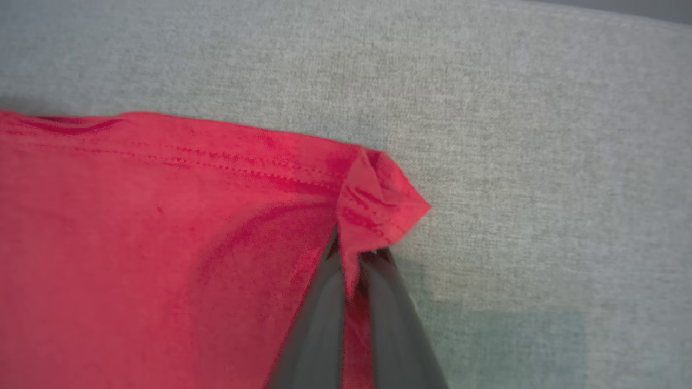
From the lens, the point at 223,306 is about 100 millimeters away.
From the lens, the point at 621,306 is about 93 millimeters away.
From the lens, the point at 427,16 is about 113 millimeters away.
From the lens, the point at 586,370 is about 92 millimeters away.
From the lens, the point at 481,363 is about 95 millimeters away.
